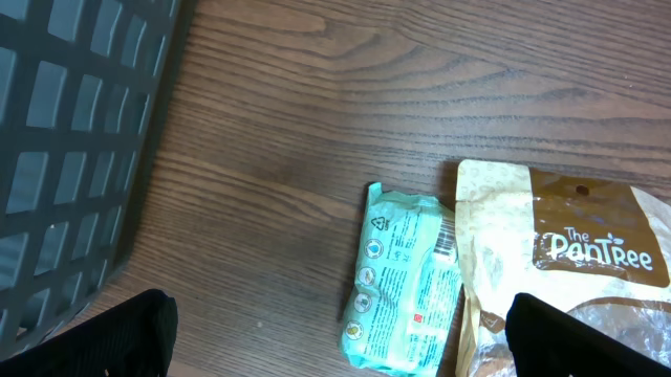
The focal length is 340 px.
<question>From this camera angle, which side of the brown pouch should you search to find the teal packet @ (402, 305): left or right?
Options: right | left</question>
<answer>left</answer>
<question>Which side of the brown pouch needs a block so the teal packet @ (402, 305) can't slide sideways into it, right or left, from the camera's view?
Options: right | left</question>
<answer>left</answer>
